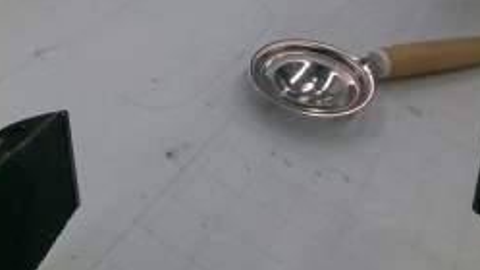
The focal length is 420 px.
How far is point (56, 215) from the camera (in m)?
0.081
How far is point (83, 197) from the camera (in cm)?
18.8
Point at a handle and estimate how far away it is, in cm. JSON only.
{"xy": [407, 60], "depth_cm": 25.7}
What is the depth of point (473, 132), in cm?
24.0
